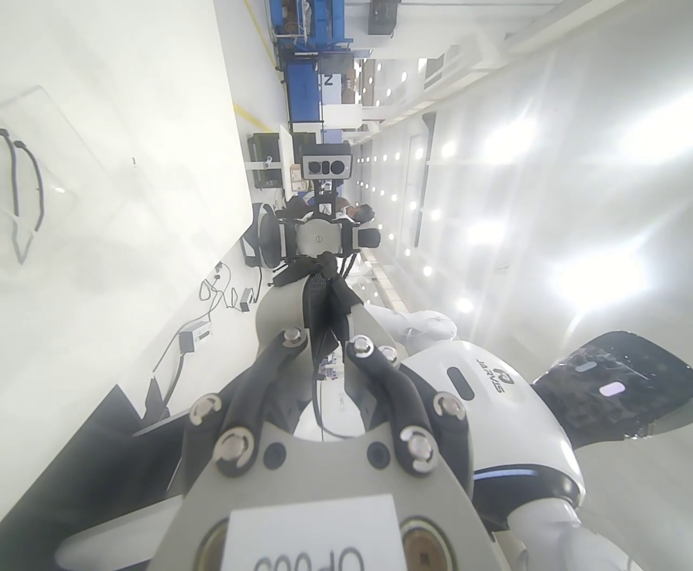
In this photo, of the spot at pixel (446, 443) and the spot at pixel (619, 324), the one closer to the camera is the spot at pixel (446, 443).
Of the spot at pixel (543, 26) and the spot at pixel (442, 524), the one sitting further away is the spot at pixel (543, 26).
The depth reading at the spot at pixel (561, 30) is 10.7 ft.
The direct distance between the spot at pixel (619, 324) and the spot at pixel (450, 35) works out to 16.9 ft.
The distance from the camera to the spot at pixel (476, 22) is 13.3 ft.
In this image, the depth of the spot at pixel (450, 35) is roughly 13.9 ft.
